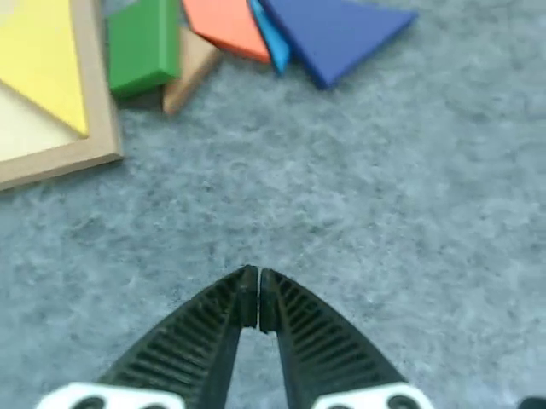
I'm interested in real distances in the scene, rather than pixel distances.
The estimated distance from pixel (342, 182) to pixel (385, 388) is 0.095 m.
Judging by eye, pixel (429, 102) is 0.161 m from the camera.
Relative to pixel (385, 388), pixel (452, 147) is further back by 0.081 m.
